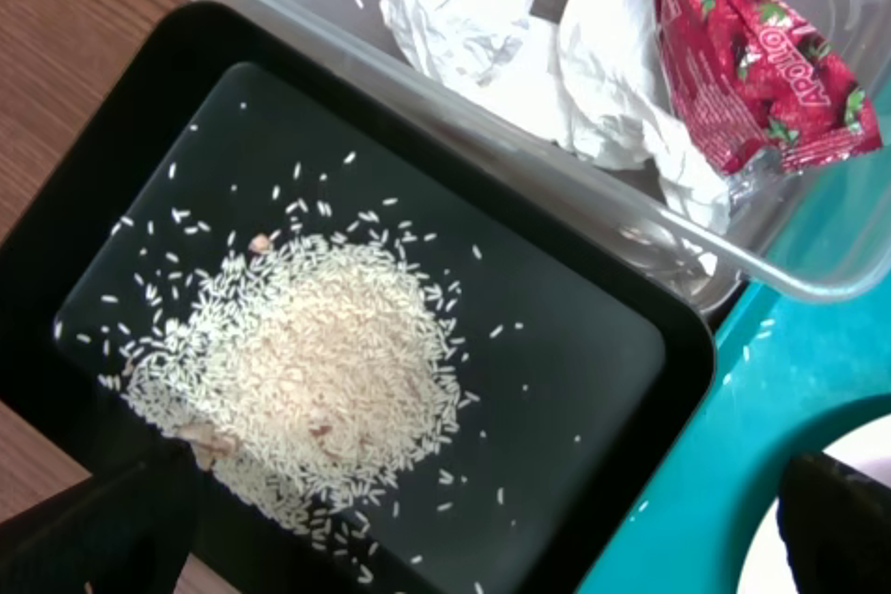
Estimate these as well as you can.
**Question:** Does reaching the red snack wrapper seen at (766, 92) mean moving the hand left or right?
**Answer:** right

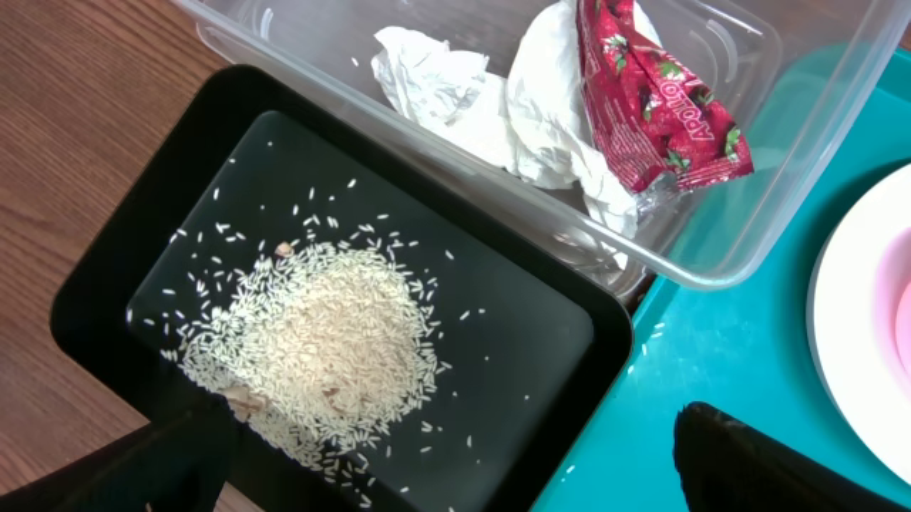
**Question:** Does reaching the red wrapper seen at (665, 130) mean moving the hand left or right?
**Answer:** right

